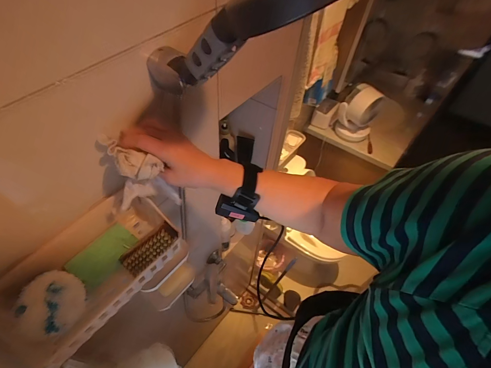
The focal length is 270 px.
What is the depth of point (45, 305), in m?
0.36
